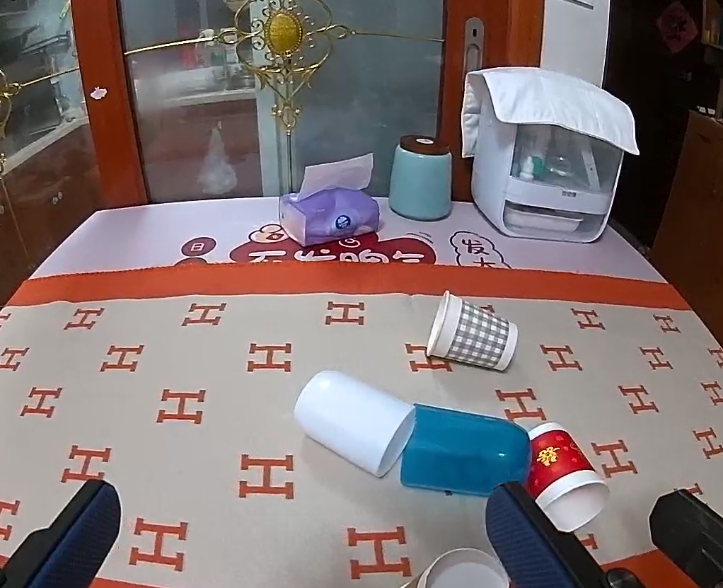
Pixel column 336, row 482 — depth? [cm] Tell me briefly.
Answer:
Pixel column 336, row 482 appears at a camera distance of 33.7 cm.
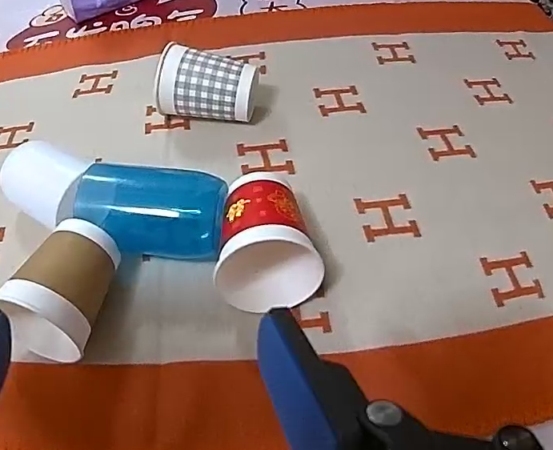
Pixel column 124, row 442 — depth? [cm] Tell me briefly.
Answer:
Pixel column 124, row 442 appears at a camera distance of 27.7 cm.
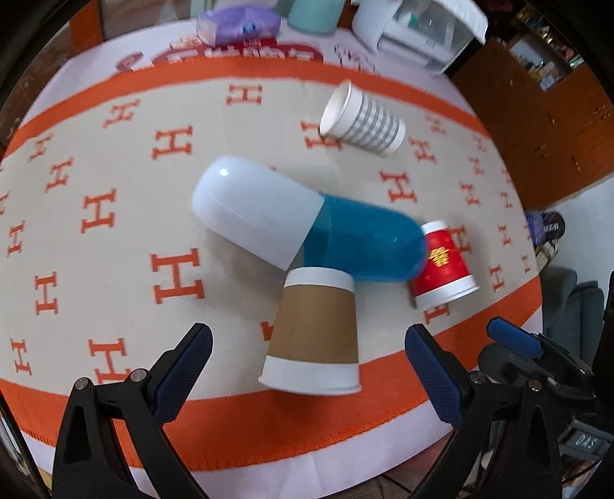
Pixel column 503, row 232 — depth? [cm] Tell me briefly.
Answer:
Pixel column 503, row 232 appears at a camera distance of 33.4 cm.
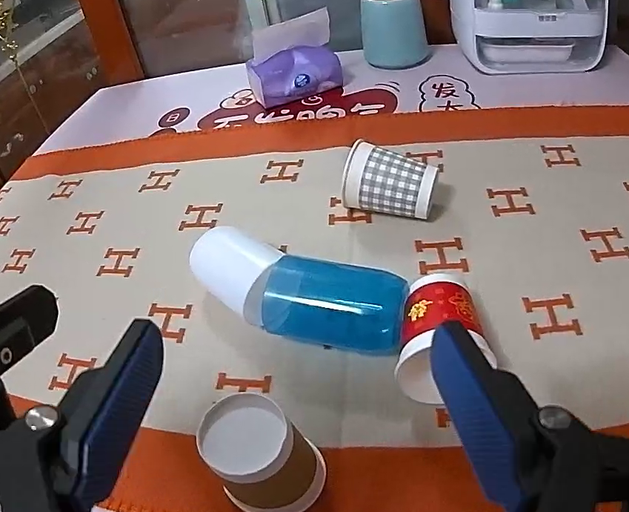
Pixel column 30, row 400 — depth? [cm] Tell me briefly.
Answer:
Pixel column 30, row 400 appears at a camera distance of 36.0 cm.
